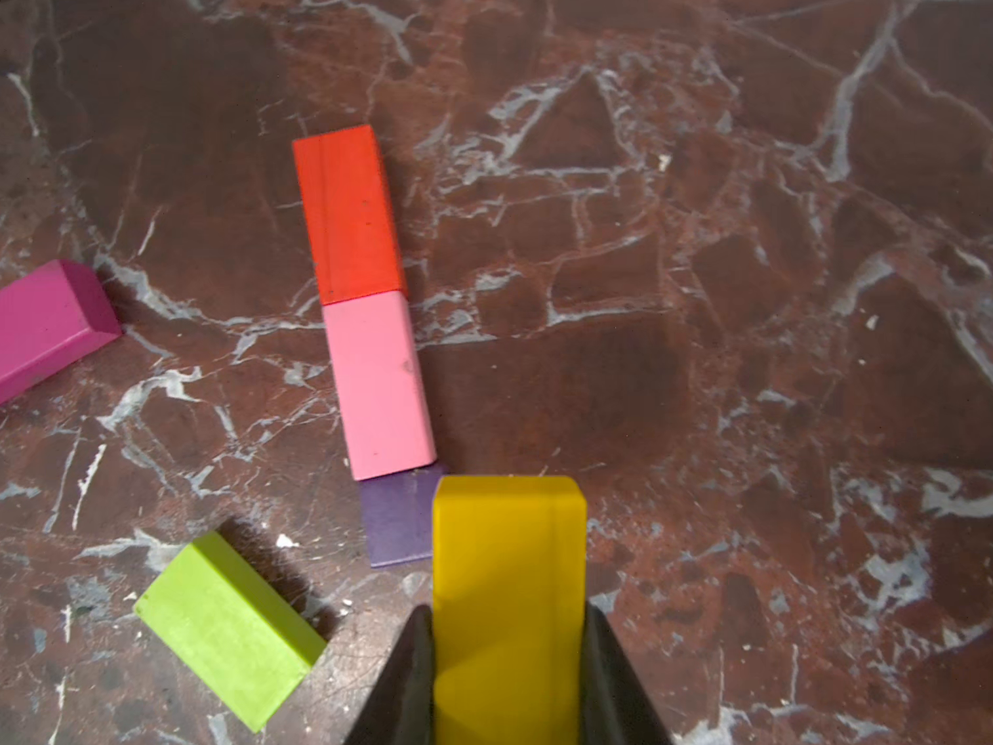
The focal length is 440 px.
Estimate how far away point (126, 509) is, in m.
0.171
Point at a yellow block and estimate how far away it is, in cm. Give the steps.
Pixel: (511, 524)
Edge pixels: (433, 619), (582, 620)
Span in the image = sqrt((582 - 433)**2 + (620 - 619)**2) = 149 px
Actual span ~ 2.9 cm
Depth = focal length * actual span / span in the image = 440 * 2.9 / 149 = 8.6 cm
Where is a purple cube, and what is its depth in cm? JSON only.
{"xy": [397, 496], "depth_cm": 15.8}
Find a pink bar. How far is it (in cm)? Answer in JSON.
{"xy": [48, 318], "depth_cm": 16.0}
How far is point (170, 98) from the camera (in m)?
0.180
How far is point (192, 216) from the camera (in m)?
0.177
